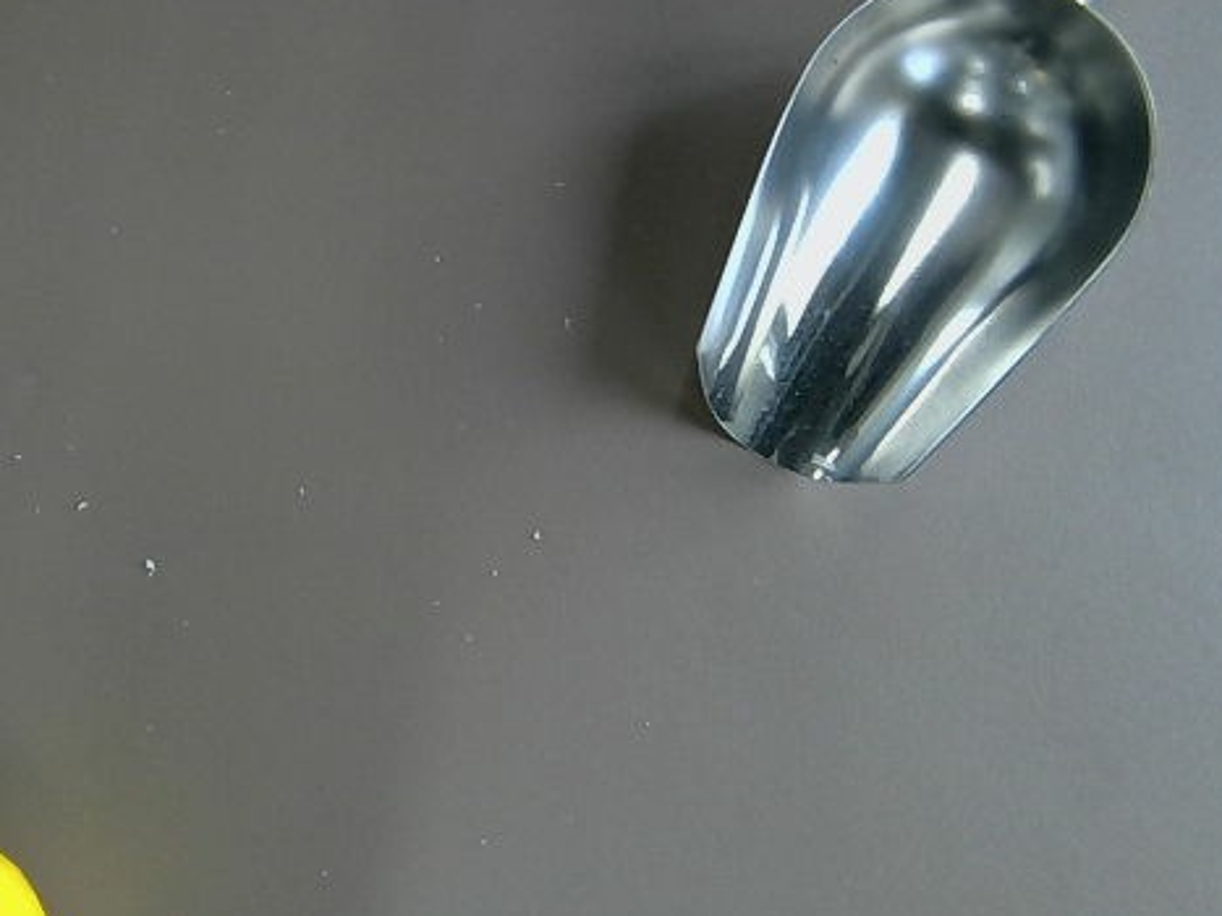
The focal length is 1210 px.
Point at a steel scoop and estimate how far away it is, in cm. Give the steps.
Pixel: (953, 174)
Opposite edges: (857, 7), (1149, 154)
Apparent size = sqrt((1149 - 857)**2 + (154 - 7)**2) = 327 px
Actual size ~ 8.8 cm
Distance from the camera = focal length * actual size / apparent size = 1210 * 8.8 / 327 = 32.6 cm
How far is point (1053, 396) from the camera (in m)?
0.362
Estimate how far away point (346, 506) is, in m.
0.359
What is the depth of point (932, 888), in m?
0.343
